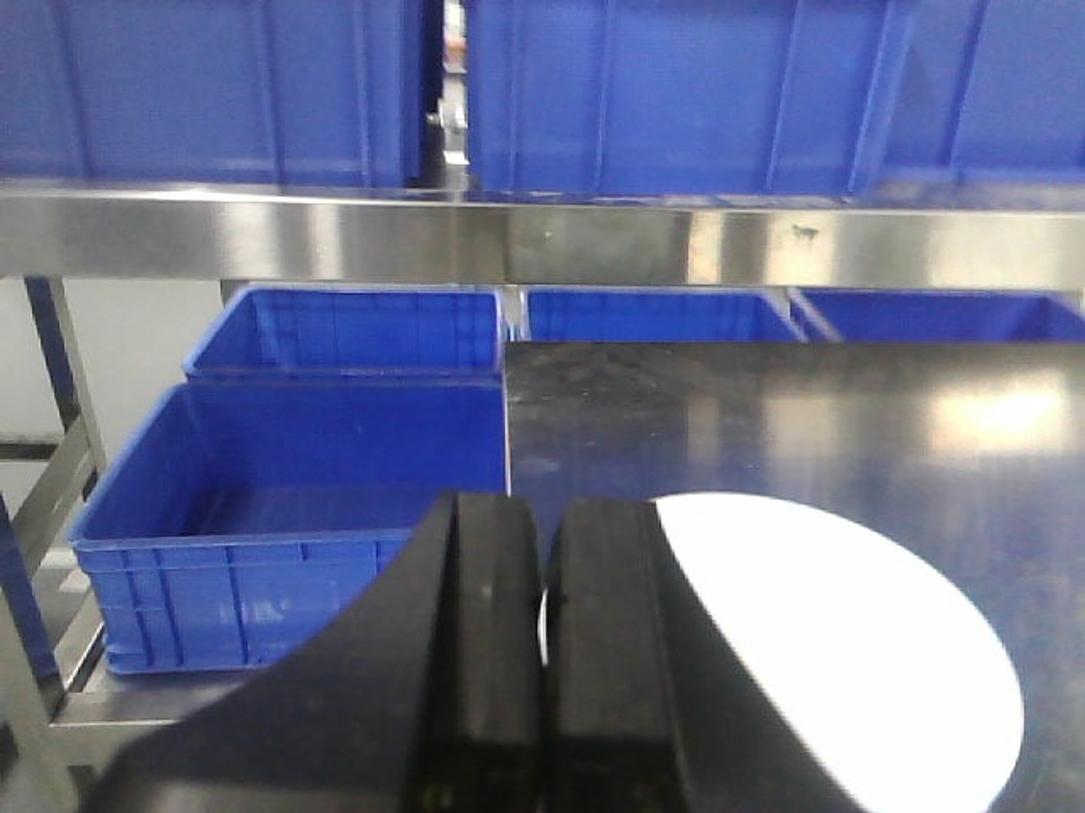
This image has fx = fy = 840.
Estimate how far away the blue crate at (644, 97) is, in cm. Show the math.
Actual size ≈ 31.2 cm
Edges: (468, 97), (894, 97)
Size in pixels = 894 - 468 = 426 px
Depth = focal length × actual size / size in pixels = 840 × 31.2 / 426 = 61.5 cm
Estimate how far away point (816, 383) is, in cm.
58.0
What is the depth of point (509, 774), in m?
0.077
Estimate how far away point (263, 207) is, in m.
0.571
